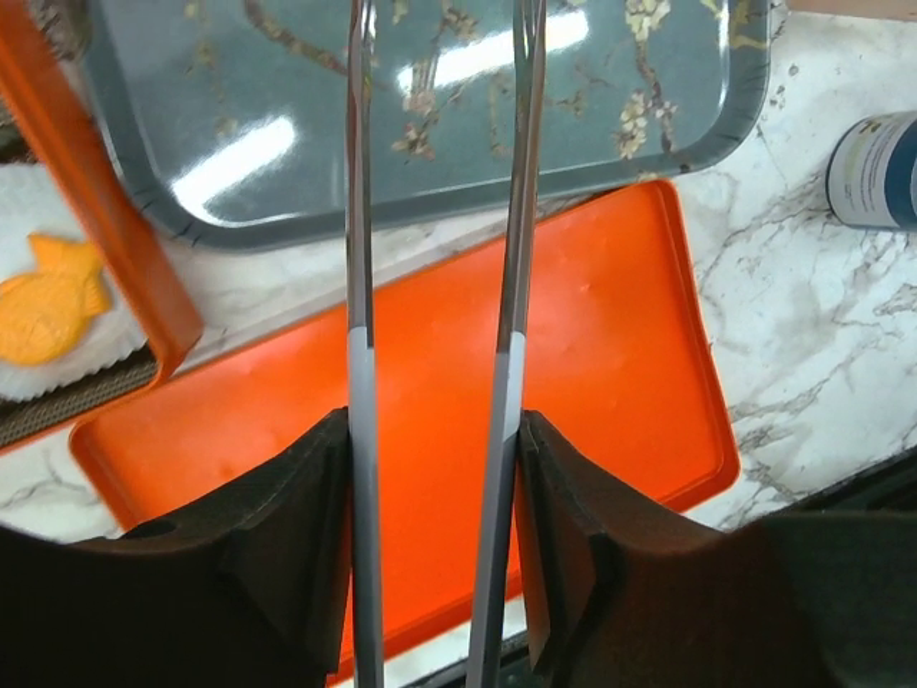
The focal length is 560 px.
Q1. In which direction, leftward or rightward from the camera, would a sideways sweep of the orange cookie bring it into contact with the orange lid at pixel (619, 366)?
[A] leftward [B] rightward
A1. B

Q2. If the photo were cut vertically halfway between the orange cookie and the orange lid, would the orange lid be on the left or right piece?
[A] right [B] left
A2. A

